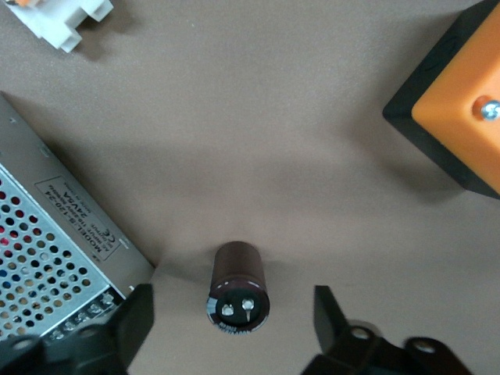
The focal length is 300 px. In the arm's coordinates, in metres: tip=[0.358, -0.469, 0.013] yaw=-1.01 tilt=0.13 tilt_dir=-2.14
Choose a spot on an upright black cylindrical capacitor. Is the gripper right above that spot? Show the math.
Upright black cylindrical capacitor: at (238, 290)
Going straight down, the gripper lands at: (233, 305)
Error right in the picture: about 0.002 m
Error up in the picture: about 0.021 m
Picture right, in the arm's axes = (cos(yaw), sin(yaw)) = (cos(-1.01), sin(-1.01)) = (0.532, -0.847)
Picture up, in the arm's axes = (-sin(yaw), cos(yaw)) = (0.847, 0.532)
Move = error right * picture right + error up * picture up = 0.002 * (0.532, -0.847) + 0.021 * (0.847, 0.532) = (0.019, 0.009) m
New position = tip + move = (0.358, -0.469) + (0.019, 0.009) = (0.377, -0.460) m
Distance to move = sqrt(0.019^2 + 0.009^2) = 0.021 m
Lined up (within 0.02 m)? 0.021 >= 0.02, so no
